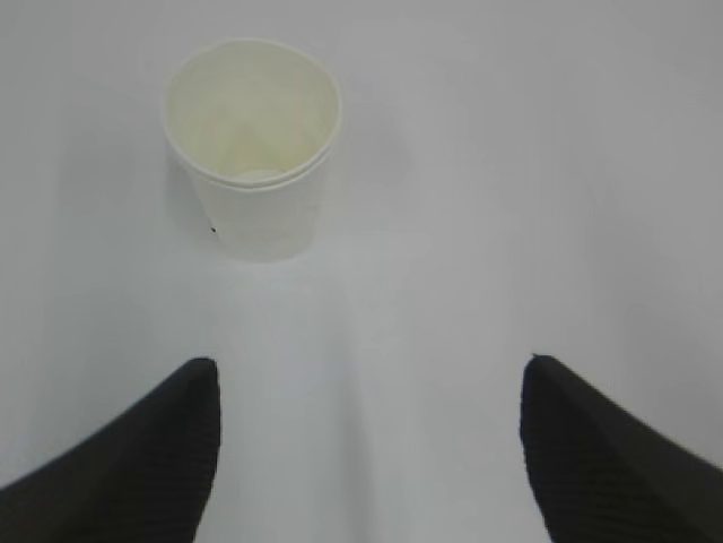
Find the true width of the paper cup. 0.061 m.
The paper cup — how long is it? 0.092 m.
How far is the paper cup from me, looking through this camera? 0.255 m.
